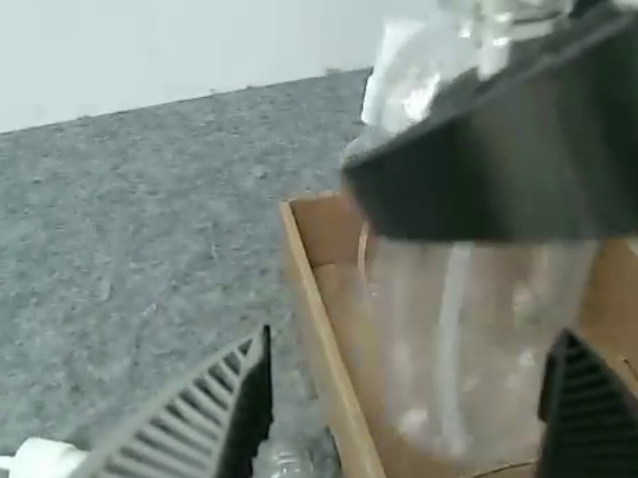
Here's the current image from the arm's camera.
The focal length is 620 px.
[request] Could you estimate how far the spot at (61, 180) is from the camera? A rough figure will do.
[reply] The spot at (61, 180) sits about 14 inches away.
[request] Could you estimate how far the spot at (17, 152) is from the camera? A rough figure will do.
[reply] The spot at (17, 152) sits about 15 inches away.
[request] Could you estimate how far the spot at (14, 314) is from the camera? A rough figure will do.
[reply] The spot at (14, 314) sits about 12 inches away.
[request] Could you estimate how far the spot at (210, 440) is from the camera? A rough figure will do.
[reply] The spot at (210, 440) sits about 4 inches away.
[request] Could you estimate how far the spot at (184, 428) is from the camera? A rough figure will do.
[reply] The spot at (184, 428) sits about 4 inches away.
